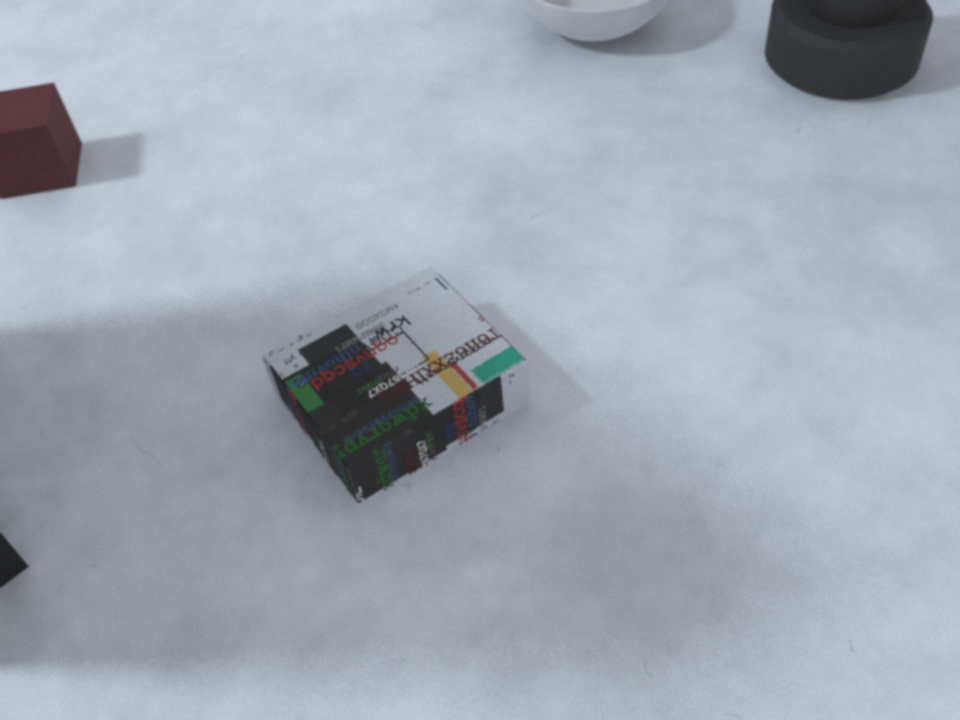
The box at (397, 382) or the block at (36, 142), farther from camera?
the block

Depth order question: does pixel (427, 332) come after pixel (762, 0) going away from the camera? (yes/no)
no

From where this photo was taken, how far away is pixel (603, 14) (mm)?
roughly 557 mm

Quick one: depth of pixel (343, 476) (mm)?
roughly 389 mm

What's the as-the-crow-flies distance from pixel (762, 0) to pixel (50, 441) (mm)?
roughly 481 mm

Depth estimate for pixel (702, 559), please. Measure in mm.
roughly 367 mm

